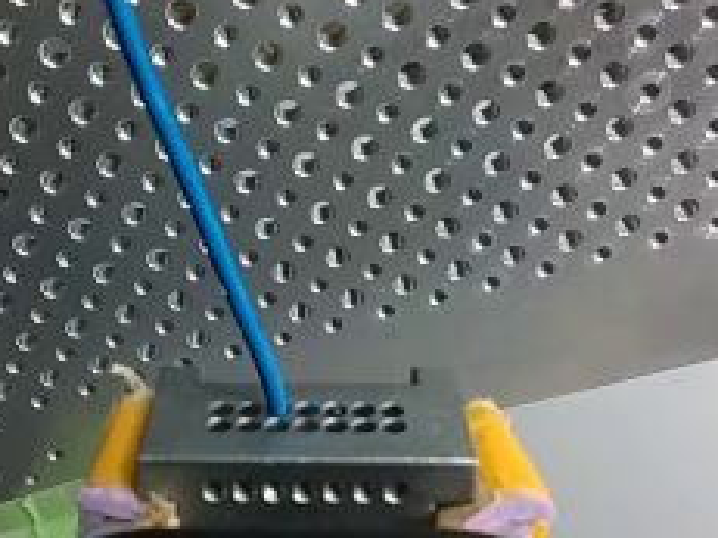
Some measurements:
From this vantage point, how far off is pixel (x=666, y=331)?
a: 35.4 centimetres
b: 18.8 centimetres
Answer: a
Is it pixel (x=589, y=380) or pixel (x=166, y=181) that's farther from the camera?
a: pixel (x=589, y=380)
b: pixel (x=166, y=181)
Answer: a
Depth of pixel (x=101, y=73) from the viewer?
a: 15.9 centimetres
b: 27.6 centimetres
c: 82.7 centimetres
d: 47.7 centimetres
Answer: b
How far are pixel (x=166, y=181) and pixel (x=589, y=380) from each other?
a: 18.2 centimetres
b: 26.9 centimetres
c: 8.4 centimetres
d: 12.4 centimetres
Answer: a
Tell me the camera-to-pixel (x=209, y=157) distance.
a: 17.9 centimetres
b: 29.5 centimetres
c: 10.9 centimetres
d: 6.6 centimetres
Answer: b
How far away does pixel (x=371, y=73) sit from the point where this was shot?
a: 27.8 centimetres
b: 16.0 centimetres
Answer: a
